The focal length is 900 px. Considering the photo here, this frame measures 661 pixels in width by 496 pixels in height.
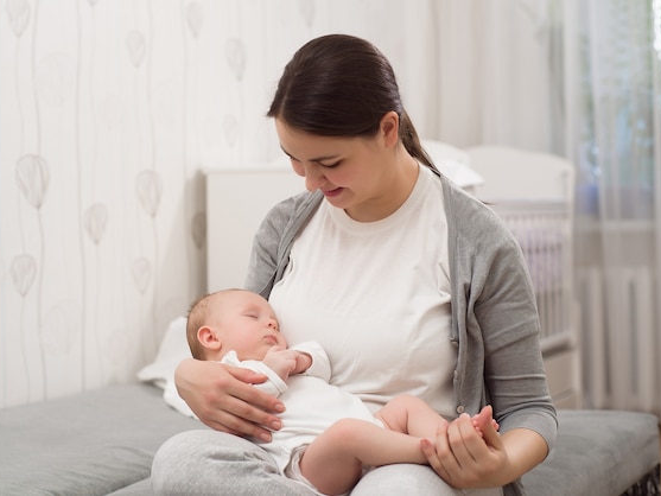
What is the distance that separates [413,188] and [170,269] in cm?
147

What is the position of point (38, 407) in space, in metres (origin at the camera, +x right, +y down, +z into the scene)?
(-0.72, 0.39, 2.19)

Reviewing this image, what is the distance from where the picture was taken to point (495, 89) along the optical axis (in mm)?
3554

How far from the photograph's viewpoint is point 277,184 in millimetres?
2638

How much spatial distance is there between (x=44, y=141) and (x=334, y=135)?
4.26 feet

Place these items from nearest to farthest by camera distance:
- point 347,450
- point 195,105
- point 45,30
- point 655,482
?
point 347,450 < point 655,482 < point 45,30 < point 195,105

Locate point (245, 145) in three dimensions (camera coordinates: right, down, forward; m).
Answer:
(-0.28, -0.34, 2.98)

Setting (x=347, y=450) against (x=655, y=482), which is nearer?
(x=347, y=450)

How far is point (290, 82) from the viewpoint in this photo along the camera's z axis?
1.28m

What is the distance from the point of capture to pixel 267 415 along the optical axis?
1243 millimetres

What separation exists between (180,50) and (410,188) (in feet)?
5.02

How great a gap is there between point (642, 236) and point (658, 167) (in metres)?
0.27

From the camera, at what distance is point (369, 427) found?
45.7 inches

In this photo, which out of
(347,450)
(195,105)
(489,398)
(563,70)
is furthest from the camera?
(563,70)

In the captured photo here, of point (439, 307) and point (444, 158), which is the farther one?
point (444, 158)

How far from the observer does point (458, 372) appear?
4.24 feet

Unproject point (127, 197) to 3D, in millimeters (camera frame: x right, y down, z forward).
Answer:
(-582, -145, 2559)

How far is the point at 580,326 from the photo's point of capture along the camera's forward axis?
3391mm

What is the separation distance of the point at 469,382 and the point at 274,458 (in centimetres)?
31

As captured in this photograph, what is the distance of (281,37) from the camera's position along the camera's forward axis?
10.1ft

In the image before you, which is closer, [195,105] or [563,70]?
[195,105]

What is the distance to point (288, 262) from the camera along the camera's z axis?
1494 millimetres

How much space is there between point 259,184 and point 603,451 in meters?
1.34
